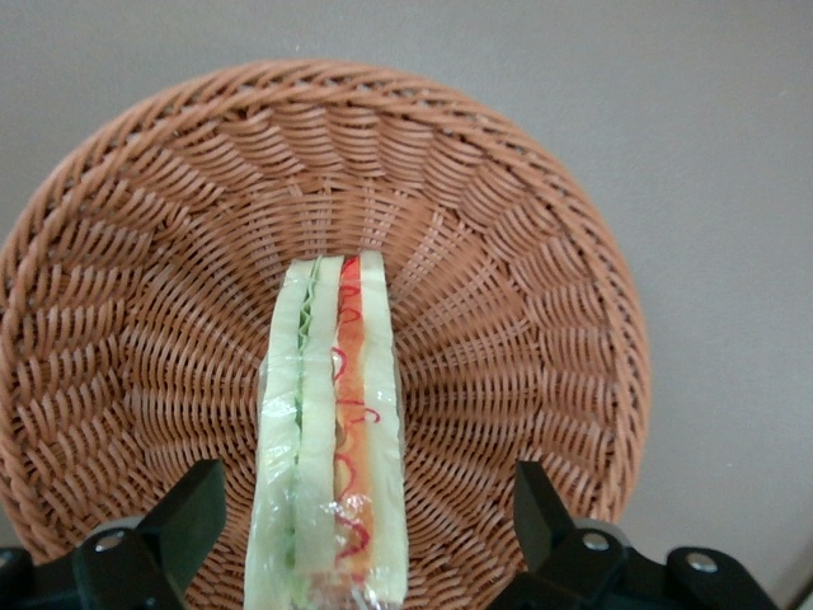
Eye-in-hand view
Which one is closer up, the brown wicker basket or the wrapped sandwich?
wrapped sandwich
